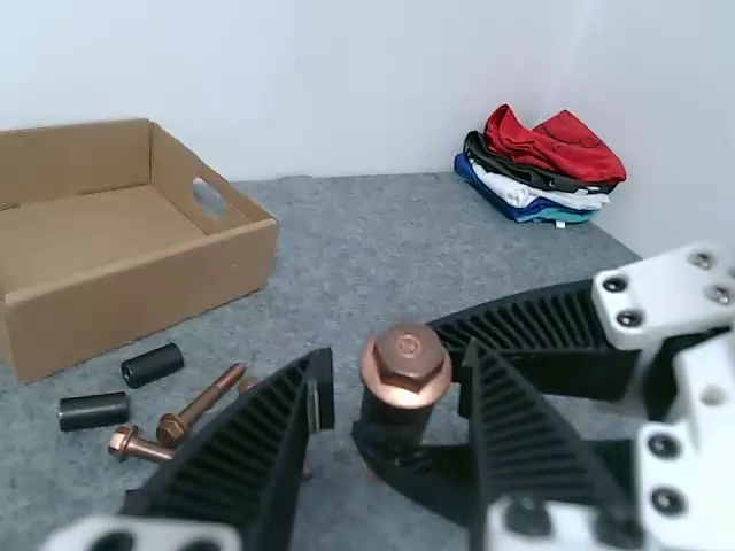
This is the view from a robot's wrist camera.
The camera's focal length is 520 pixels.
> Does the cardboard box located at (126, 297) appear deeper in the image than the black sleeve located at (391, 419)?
yep
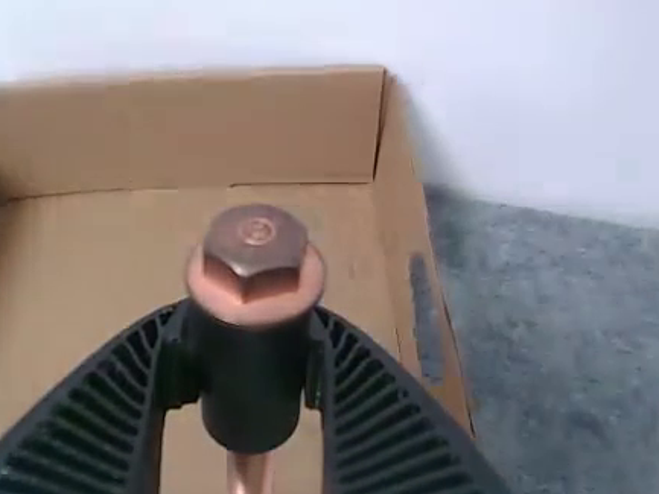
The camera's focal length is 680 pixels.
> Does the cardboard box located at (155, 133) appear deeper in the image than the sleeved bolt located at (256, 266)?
yep
